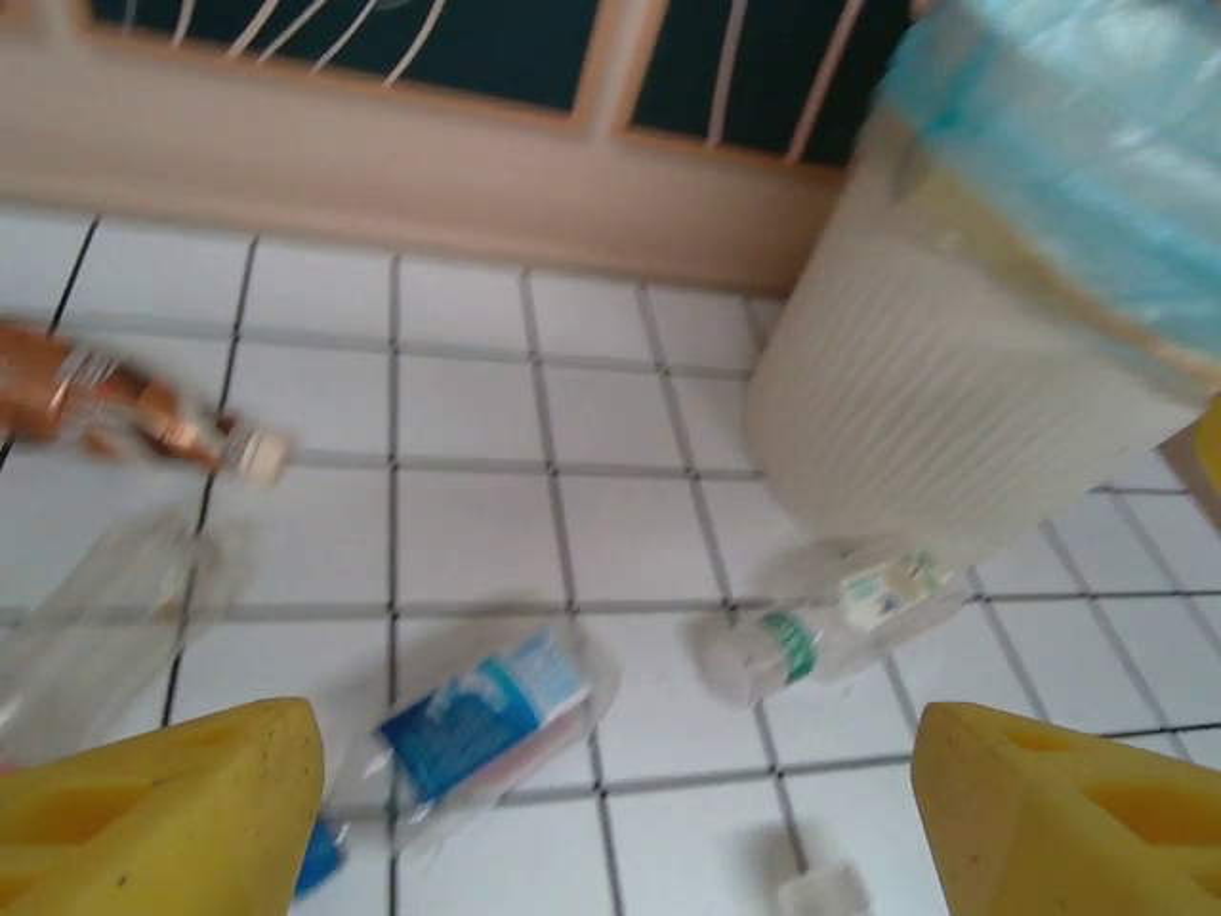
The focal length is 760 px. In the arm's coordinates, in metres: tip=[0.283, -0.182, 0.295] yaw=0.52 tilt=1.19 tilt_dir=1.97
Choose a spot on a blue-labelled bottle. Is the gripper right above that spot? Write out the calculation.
Blue-labelled bottle: pixel (477, 716)
Spot straight below the gripper: below the image
Error right in the image ≈ 0.011 m
Error up in the image ≈ 0.093 m
Image right, in the arm's axes = (cos(yaw), sin(yaw)) = (cos(0.52), sin(0.52)) = (0.868, 0.497)
Image up, in the arm's axes = (-sin(yaw), cos(yaw)) = (-0.497, 0.868)
Move = error right · image right + error up · image up = 0.011 · (0.868, 0.497) + 0.093 · (-0.497, 0.868) = (-0.037, 0.086) m
New position = tip + move = (0.283, -0.182) + (-0.037, 0.086) = (0.246, -0.096) m
Distance to move = √((-0.037)² + 0.086²) = 0.094 m
Lined up (within 0.02 m)? 0.094 ≥ 0.02, so no
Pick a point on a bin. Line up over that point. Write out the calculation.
Bin: pixel (916, 420)
Spot straight below the gripper: below the image
Error right in the image ≈ 0.223 m
Error up in the image ≈ 0.256 m
Image right, in the arm's axes = (cos(yaw), sin(yaw)) = (cos(0.52), sin(0.52)) = (0.868, 0.497)
Image up, in the arm's axes = (-sin(yaw), cos(yaw)) = (-0.497, 0.868)
Move = error right · image right + error up · image up = 0.223 · (0.868, 0.497) + 0.256 · (-0.497, 0.868) = (0.066, 0.333) m
New position = tip + move = (0.283, -0.182) + (0.066, 0.333) = (0.349, 0.151) m
Distance to move = √(0.066² + 0.333²) = 0.339 m
Lined up to begin with (within 0.02 m)? 0.339 ≥ 0.02, so no
